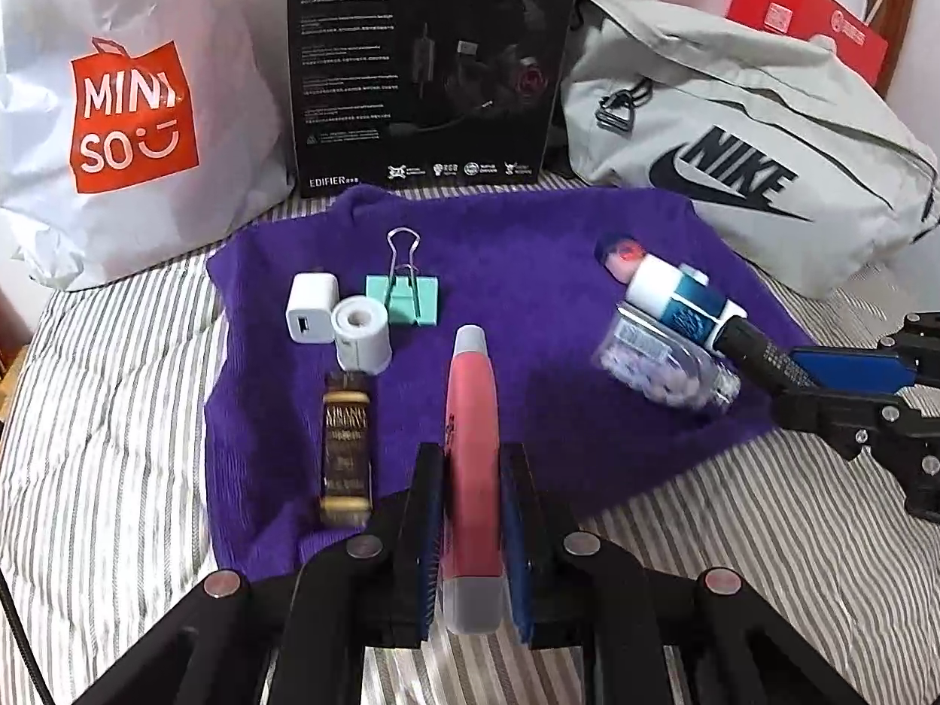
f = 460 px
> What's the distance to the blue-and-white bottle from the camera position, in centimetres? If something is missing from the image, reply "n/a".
~26.1 cm.
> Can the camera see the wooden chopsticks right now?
No.
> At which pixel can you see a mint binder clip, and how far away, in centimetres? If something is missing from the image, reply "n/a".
(404, 286), 26.0 cm
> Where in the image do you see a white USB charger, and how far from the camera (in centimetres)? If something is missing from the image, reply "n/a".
(308, 306), 23.2 cm
